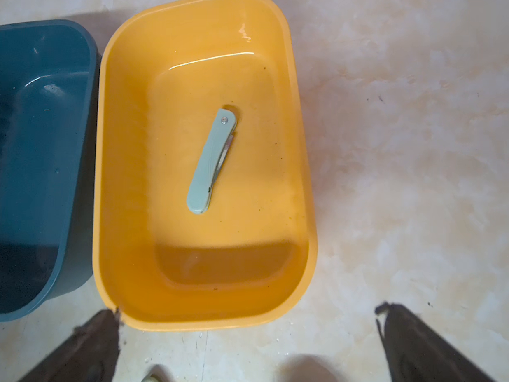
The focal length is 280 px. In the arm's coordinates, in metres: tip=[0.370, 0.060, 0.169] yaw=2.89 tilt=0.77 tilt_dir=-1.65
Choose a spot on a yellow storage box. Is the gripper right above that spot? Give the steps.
Yellow storage box: at (124, 144)
Going straight down, the gripper lands at: (270, 297)
Gap right in the picture ≈ -0.134 m
Gap up in the picture ≈ 0.117 m
Picture right, in the arm's axes = (cos(yaw), sin(yaw)) = (cos(2.89), sin(2.89)) = (-0.969, 0.249)
Picture up, in the arm's axes = (-sin(yaw), cos(yaw)) = (-0.249, -0.969)
Move = gap right × picture right + gap up × picture up = -0.134 × (-0.969, 0.249) + 0.117 × (-0.249, -0.969) = (0.101, -0.147) m
New position = tip + move = (0.370, 0.060) + (0.101, -0.147) = (0.471, -0.087) m
Distance to move = √(0.101² + (-0.147)²) = 0.178 m
Lined up (within 0.02 m)? 0.178 ≥ 0.02, so no
